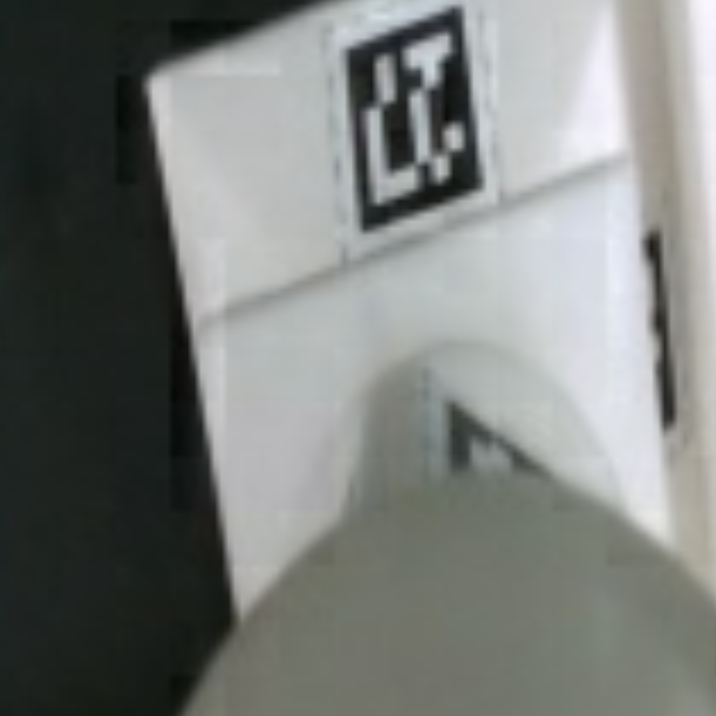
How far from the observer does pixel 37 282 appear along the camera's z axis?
0.200m

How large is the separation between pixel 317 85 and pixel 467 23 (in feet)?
0.083

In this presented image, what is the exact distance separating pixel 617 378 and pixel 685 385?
0.188 ft

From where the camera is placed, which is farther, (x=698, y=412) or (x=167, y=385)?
(x=167, y=385)

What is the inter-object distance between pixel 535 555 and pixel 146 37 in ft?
0.427

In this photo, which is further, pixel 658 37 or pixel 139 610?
pixel 139 610

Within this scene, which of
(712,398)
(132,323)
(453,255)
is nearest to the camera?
(453,255)

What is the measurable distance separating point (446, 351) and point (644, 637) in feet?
0.194

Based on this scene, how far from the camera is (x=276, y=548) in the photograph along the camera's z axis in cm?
13.9

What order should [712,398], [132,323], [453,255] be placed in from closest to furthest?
[453,255]
[712,398]
[132,323]

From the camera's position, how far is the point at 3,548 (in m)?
0.208

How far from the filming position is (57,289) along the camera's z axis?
20.0 centimetres

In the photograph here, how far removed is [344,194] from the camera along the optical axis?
175 mm

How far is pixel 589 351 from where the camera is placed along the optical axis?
13.3 centimetres

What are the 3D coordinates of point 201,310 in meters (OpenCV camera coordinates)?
(-0.027, -0.005, 0.186)

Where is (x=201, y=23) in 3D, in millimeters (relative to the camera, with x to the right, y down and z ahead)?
(-27, -33, 192)

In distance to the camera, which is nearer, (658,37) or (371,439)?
(371,439)

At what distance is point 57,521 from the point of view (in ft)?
0.678

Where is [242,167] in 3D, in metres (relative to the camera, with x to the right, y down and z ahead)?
(-0.019, -0.018, 0.181)

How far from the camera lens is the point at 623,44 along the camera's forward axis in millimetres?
176

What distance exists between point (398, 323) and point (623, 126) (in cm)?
6.1

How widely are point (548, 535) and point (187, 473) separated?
13.2 cm

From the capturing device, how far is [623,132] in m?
0.176
